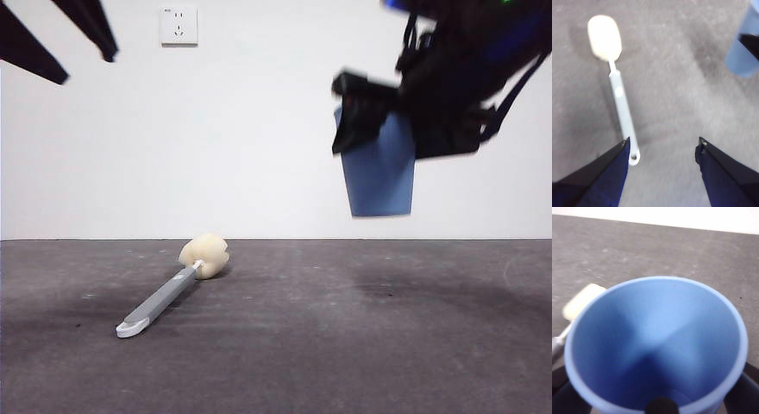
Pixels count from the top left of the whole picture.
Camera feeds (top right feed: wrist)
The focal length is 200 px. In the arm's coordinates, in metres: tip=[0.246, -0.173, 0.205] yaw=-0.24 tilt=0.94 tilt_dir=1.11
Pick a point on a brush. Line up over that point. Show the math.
Brush: pixel (620, 95)
Spot straight below the gripper: (626, 188)
Error right in the image ≈ -0.027 m
Error up in the image ≈ 0.142 m
Image right, in the arm's axes = (cos(yaw), sin(yaw)) = (cos(-0.24), sin(-0.24)) = (0.971, -0.238)
Image up, in the arm's axes = (-sin(yaw), cos(yaw)) = (0.238, 0.971)
Move = error right · image right + error up · image up = -0.027 · (0.971, -0.238) + 0.142 · (0.238, 0.971) = (0.008, 0.144) m
Goal = tip + move = (0.246, -0.173) + (0.008, 0.144) = (0.254, -0.029) m
Distance to move = √(0.008² + 0.144²) = 0.144 m
Already lined up (within 0.02 m)? 0.144 ≥ 0.02, so no
